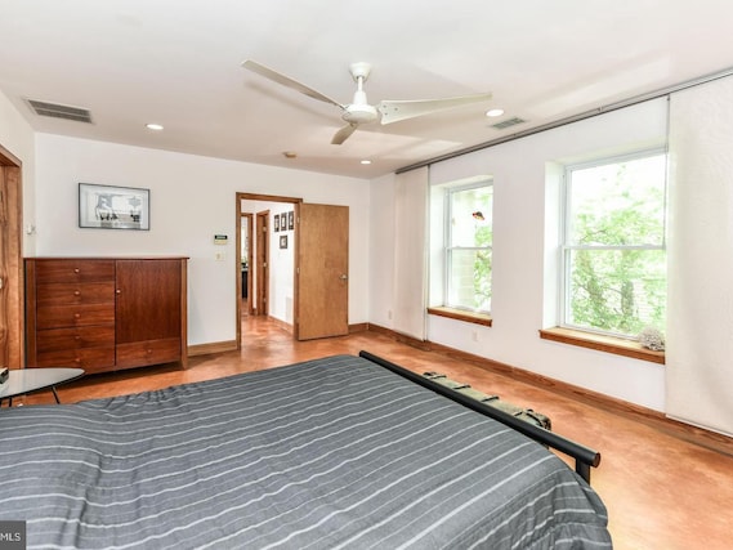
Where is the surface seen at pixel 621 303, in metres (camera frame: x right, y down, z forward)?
(2.19, 0.24, 3.38)

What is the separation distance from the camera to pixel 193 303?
4.60 metres

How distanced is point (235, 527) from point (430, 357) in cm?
395

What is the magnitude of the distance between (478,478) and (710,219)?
8.57ft

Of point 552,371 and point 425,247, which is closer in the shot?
point 552,371

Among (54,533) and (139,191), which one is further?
(139,191)

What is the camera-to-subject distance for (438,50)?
224cm

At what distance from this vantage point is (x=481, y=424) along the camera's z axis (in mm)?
1522

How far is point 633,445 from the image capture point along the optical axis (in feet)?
8.71

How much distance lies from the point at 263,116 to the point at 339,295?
3.16 meters

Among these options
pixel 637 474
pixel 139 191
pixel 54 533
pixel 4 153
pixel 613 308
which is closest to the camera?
pixel 54 533

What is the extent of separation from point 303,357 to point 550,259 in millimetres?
2961

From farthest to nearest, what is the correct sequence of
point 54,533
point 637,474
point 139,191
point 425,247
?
1. point 425,247
2. point 139,191
3. point 637,474
4. point 54,533

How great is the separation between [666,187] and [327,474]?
320 cm

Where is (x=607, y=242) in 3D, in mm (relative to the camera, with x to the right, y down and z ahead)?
(2125, -286, 3465)

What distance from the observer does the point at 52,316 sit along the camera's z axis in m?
3.26

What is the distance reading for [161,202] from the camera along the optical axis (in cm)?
434

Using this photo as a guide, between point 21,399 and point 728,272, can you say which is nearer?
point 728,272

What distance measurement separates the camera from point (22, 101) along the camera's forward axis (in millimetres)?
2859

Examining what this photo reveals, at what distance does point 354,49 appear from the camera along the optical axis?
2.19 m

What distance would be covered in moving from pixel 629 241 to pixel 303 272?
387 centimetres

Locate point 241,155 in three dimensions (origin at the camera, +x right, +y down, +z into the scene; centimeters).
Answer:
(-152, -145, 451)

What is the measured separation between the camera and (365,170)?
17.7 ft
